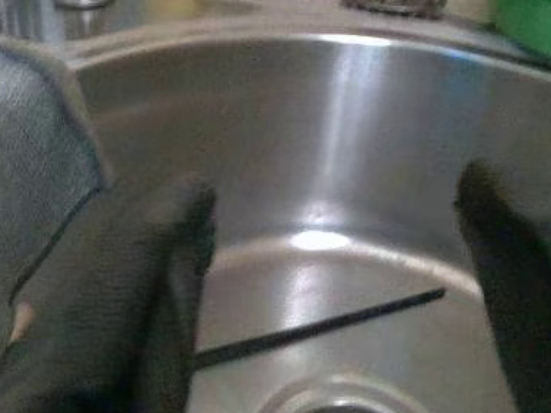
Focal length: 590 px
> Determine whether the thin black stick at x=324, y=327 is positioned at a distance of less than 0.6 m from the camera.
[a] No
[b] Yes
[b] Yes
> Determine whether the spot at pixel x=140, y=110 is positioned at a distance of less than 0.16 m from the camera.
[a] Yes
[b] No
[b] No
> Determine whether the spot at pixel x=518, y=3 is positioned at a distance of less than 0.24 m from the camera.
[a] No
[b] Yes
[a] No
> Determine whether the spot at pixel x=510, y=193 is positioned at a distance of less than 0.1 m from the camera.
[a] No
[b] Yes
[b] Yes
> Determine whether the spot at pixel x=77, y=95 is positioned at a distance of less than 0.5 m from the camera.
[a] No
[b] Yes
[b] Yes
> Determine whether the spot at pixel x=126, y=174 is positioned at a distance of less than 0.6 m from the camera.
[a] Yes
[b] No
[a] Yes
